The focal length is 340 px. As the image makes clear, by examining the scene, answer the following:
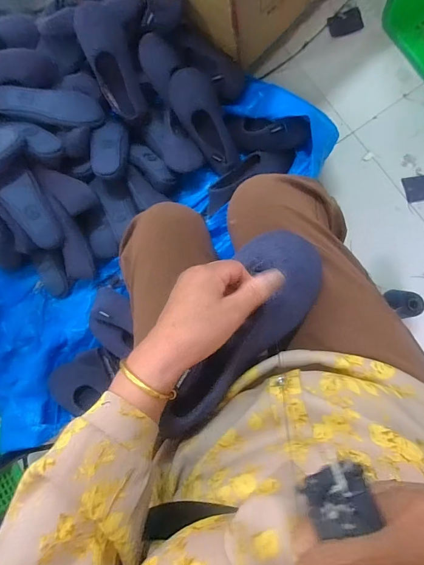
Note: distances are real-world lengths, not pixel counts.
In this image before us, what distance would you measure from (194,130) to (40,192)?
400 mm

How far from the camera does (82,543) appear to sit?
231 mm

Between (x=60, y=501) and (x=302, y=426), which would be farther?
(x=302, y=426)

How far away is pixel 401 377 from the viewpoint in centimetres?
33.5

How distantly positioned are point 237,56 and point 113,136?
1.165ft

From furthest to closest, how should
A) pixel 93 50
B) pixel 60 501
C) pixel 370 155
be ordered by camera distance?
pixel 370 155, pixel 93 50, pixel 60 501

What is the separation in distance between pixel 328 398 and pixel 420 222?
2.246 feet

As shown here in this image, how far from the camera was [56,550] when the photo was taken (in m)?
0.23

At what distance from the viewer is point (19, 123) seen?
820 millimetres

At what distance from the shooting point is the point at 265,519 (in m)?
0.19

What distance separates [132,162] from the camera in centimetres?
85.2

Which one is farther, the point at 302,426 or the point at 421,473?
the point at 302,426

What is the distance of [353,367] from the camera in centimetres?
33.4

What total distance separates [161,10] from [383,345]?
803 millimetres

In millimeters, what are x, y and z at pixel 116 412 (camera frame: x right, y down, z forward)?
(-72, 98, 255)

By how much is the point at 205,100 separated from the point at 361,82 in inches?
16.16

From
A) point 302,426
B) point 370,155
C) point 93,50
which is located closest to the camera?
point 302,426

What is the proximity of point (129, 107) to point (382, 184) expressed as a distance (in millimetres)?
659

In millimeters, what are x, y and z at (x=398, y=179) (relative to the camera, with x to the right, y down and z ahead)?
(457, -253, 831)

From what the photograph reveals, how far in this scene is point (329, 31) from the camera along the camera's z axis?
0.88 metres

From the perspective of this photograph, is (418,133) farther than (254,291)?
Yes

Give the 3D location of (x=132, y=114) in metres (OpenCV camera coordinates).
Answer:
(-0.199, -0.418, 0.843)

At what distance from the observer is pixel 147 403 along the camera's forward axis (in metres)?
0.26
